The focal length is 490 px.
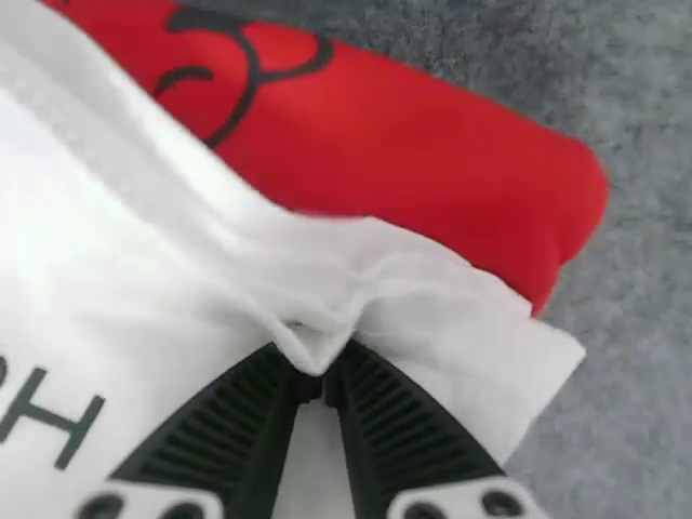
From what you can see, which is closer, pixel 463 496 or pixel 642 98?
pixel 463 496

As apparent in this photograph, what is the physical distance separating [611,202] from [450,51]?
0.279 feet

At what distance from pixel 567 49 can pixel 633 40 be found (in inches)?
1.03

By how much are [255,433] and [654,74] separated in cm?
18.5

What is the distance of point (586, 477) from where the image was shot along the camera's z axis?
0.21 metres

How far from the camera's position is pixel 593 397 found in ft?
0.68

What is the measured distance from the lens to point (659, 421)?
21.6cm

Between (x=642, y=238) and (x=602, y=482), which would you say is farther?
(x=602, y=482)

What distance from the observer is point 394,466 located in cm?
8.4

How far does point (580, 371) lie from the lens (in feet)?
0.66

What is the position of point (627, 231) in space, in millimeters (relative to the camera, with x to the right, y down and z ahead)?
(106, -11, 192)

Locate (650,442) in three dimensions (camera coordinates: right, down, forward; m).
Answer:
(0.131, 0.082, 0.218)

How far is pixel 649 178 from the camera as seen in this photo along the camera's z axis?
0.19 meters

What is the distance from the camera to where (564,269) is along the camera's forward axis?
0.624ft

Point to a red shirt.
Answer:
(433, 151)

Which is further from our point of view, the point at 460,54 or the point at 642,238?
the point at 642,238

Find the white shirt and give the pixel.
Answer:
(142, 293)

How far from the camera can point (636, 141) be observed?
0.604 feet

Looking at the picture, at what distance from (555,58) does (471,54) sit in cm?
3.1
